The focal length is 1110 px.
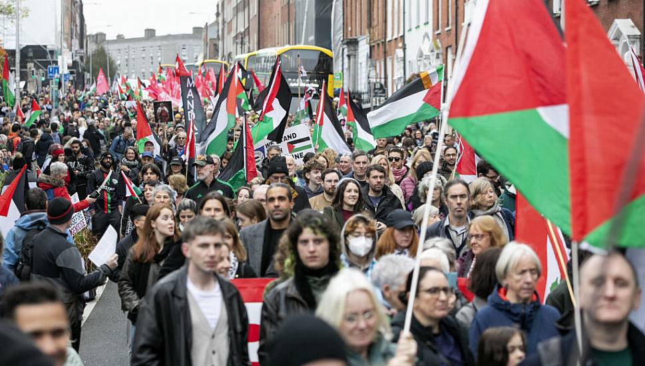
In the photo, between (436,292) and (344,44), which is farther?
(344,44)

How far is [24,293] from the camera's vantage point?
3795mm

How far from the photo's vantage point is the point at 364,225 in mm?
6398

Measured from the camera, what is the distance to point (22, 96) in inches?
2125

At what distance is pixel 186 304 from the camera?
5227mm

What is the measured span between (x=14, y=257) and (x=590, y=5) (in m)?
19.5

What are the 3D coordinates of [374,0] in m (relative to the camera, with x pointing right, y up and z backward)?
(2.49, 8.75, -53.28)

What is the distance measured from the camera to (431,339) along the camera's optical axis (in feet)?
16.0

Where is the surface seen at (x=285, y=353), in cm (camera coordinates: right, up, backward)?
(-10, -45, -298)

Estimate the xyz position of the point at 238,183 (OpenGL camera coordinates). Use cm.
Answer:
(-101, 0, -1338)

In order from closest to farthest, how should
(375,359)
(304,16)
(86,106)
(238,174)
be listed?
(375,359) < (238,174) < (86,106) < (304,16)

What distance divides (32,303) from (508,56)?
2669 mm

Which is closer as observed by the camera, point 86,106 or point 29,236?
point 29,236

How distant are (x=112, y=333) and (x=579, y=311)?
7093 millimetres

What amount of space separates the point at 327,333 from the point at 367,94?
47539 mm

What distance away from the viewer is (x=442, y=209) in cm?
1069

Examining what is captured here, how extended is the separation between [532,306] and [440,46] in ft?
112

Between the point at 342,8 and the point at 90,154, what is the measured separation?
44748mm

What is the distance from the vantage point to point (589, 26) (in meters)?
4.57

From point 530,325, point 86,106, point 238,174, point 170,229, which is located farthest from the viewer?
point 86,106

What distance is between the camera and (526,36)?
5398 millimetres

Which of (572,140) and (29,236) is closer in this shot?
(572,140)

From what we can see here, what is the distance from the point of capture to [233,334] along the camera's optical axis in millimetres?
5305
